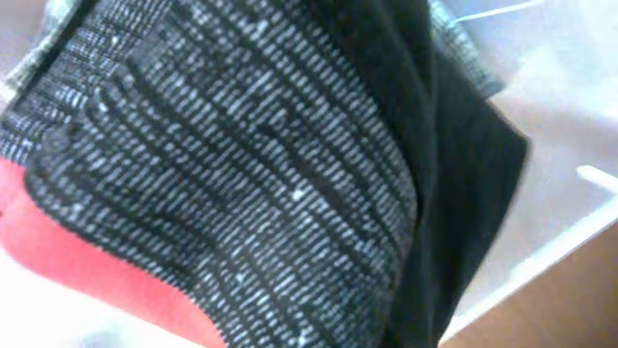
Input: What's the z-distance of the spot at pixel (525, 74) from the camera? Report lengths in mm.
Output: 191
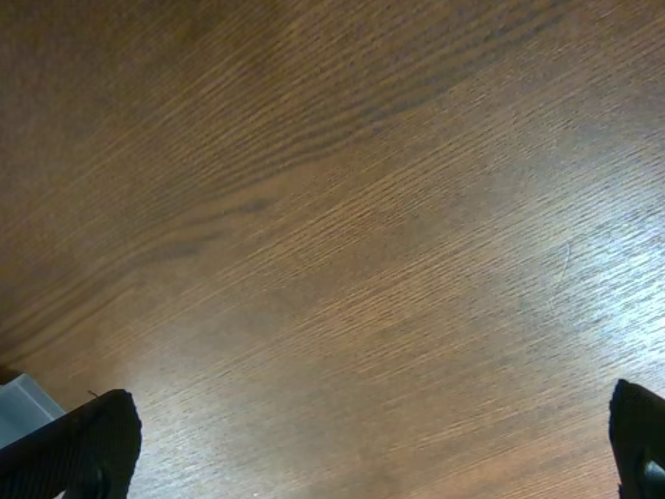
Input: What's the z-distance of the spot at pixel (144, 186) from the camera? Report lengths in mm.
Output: 260
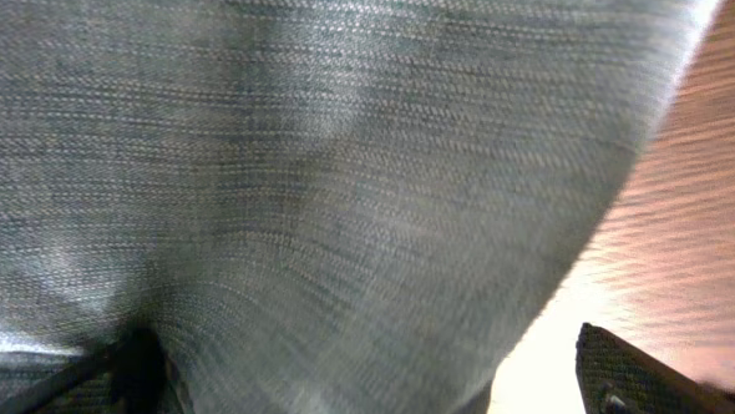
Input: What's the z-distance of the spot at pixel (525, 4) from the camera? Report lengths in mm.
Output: 82
